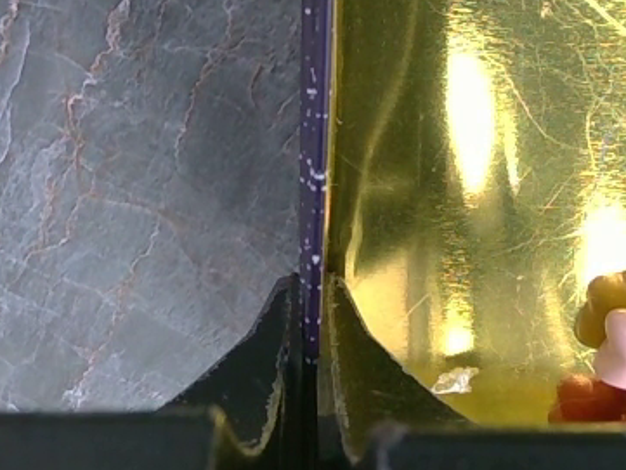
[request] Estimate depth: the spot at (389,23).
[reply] 14.0 centimetres
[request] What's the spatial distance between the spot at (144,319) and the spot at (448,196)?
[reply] 8.1 centimetres
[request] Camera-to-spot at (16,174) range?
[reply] 15.8 centimetres
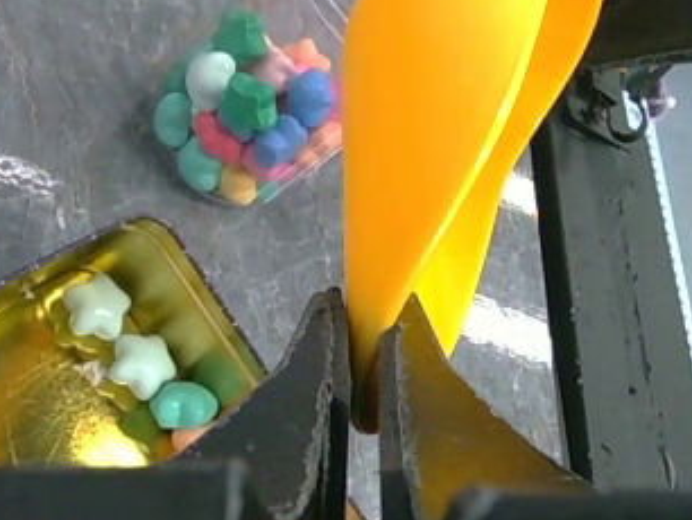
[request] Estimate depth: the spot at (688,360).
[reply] 57.4 centimetres
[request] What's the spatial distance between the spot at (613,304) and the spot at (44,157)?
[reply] 35.6 centimetres
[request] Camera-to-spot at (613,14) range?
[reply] 24.2 centimetres
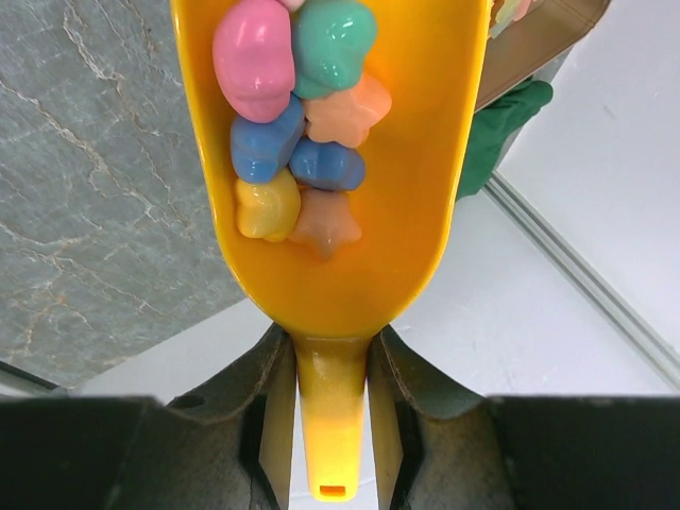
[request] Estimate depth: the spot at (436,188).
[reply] 10.7 centimetres
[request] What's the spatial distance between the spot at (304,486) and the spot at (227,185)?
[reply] 48.5 centimetres
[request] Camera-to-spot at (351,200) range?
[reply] 12.5 centimetres
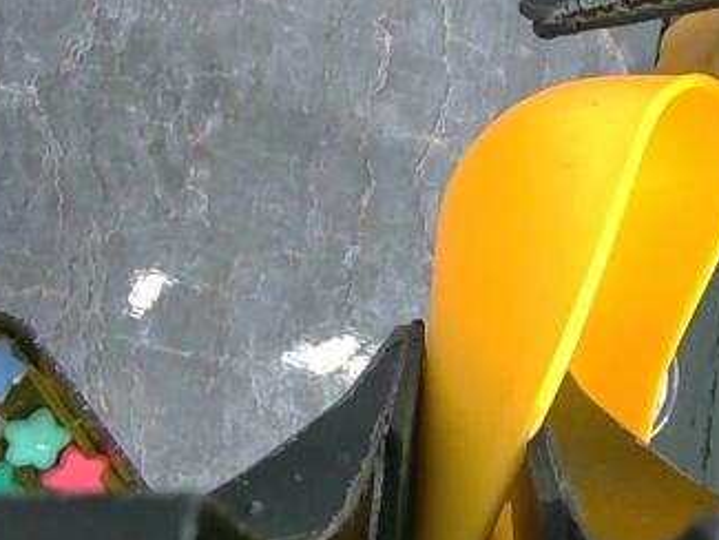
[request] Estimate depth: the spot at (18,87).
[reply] 39.6 centimetres
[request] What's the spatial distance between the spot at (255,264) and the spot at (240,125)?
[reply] 6.9 centimetres
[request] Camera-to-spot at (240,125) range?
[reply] 43.2 centimetres
